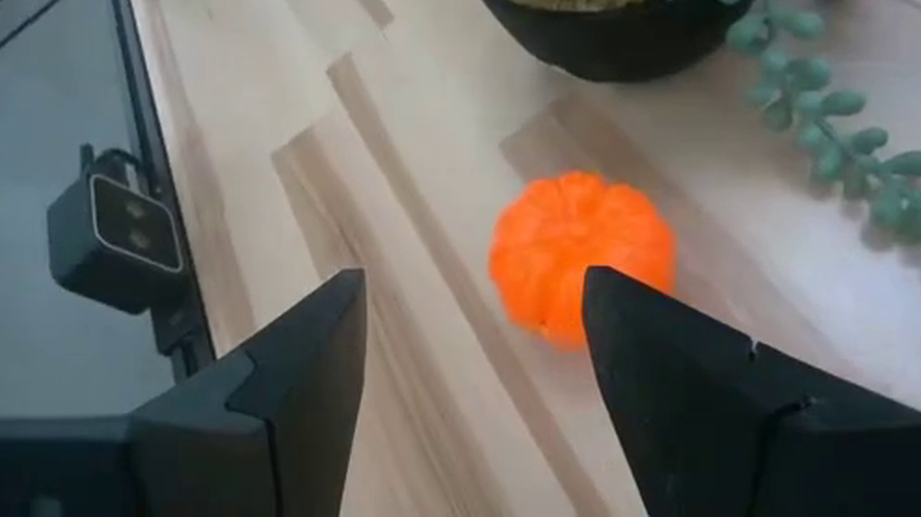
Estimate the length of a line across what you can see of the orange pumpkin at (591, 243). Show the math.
True size ≈ 4.9 cm
Endpoints: (500, 298), (654, 206)
Size in pixels = √((654 − 500)² + (298 − 206)²) = 179 px
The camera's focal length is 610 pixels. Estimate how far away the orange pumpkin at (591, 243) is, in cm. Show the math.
Depth = focal length × true size / size in pixels = 610 × 4.9 / 179 = 16.7 cm
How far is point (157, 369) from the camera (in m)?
0.271
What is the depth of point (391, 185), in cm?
25.1
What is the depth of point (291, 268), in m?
0.254
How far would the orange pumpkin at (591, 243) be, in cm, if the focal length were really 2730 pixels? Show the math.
Depth = focal length × true size / size in pixels = 2730 × 4.9 / 179 = 74.7 cm
